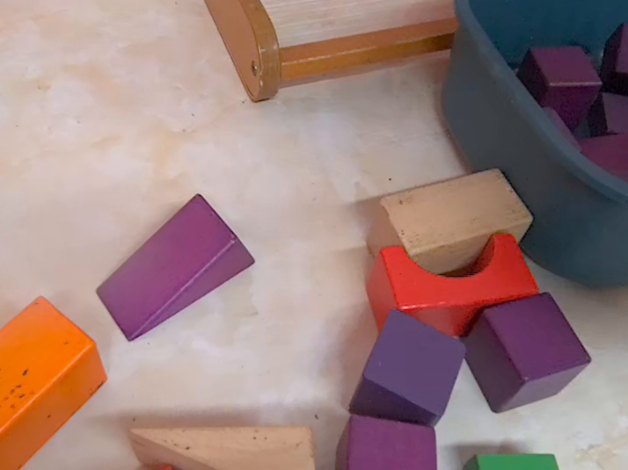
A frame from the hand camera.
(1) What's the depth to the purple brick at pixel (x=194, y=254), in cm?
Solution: 24.1
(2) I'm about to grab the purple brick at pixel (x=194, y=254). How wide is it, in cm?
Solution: 3.2
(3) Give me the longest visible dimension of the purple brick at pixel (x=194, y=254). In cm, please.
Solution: 5.8
